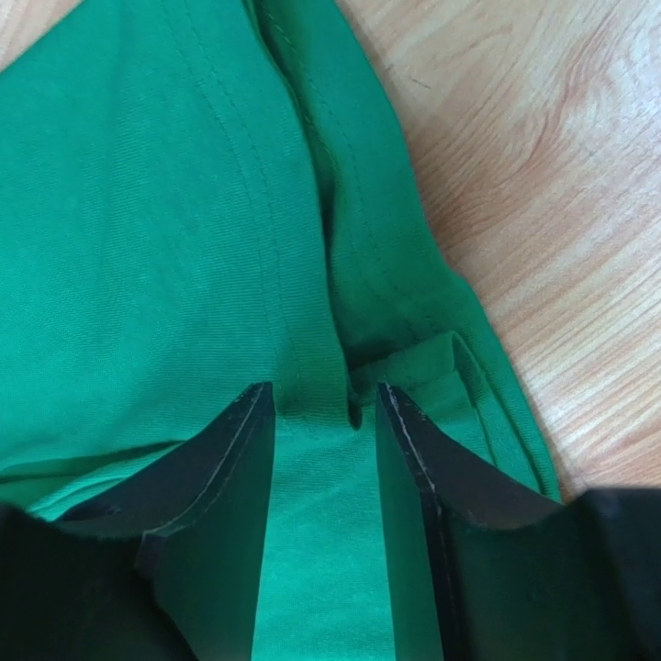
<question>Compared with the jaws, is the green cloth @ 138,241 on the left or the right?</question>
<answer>left</answer>
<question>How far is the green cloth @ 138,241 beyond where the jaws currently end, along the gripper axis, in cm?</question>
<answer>4.4 cm</answer>
